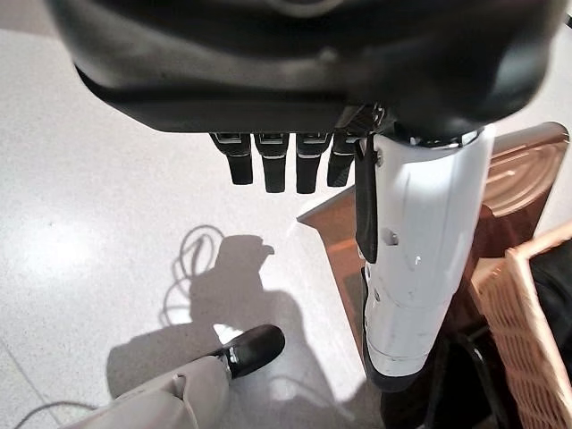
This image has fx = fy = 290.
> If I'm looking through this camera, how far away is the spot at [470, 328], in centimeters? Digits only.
29.8
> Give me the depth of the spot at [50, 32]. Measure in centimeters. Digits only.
57.4
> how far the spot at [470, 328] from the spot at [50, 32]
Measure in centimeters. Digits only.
86.8
